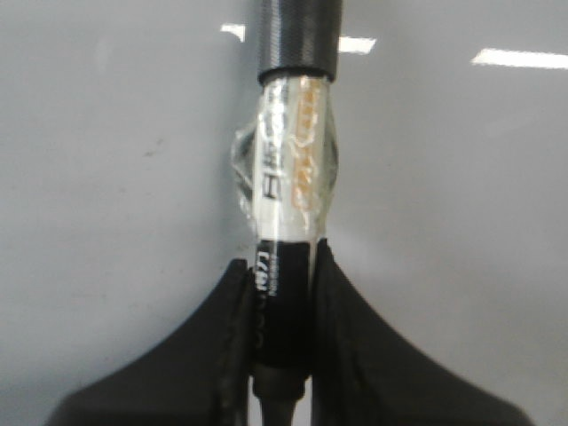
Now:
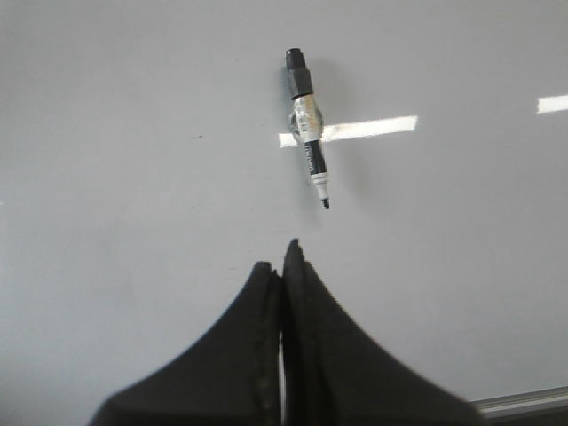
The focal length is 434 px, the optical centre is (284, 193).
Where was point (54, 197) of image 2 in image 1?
out of view
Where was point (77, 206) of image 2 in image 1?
out of view
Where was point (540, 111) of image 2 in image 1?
out of view
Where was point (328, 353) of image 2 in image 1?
on the gripper
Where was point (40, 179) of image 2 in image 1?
out of view
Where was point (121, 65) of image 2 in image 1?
out of view
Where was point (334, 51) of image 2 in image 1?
out of view
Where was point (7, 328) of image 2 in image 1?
out of view
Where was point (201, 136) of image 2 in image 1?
out of view
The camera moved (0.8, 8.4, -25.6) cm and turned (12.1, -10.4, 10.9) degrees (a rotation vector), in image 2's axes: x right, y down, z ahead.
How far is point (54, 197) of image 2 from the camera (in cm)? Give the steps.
Same point in image 1: out of view, so can't triangulate
Depth by eye ≈ 37.7 cm
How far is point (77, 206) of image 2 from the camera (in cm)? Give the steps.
Same point in image 1: out of view, so can't triangulate
Depth by eye ≈ 37.9 cm
